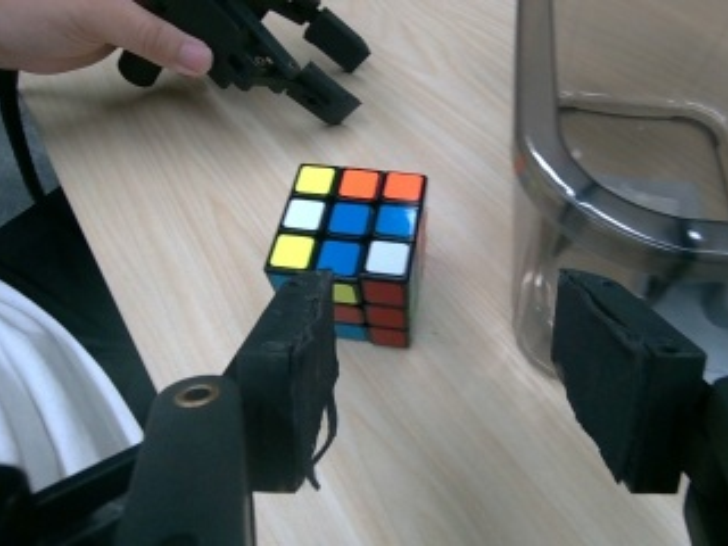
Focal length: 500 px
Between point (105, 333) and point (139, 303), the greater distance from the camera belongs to point (105, 333).
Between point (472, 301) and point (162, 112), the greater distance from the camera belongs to point (162, 112).
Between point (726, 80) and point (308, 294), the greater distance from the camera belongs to point (726, 80).
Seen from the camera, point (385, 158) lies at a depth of 29.7 cm.
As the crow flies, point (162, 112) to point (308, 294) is 29.2 cm.
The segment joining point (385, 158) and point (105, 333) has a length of 20.7 cm.
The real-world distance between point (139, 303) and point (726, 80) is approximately 35.3 cm.
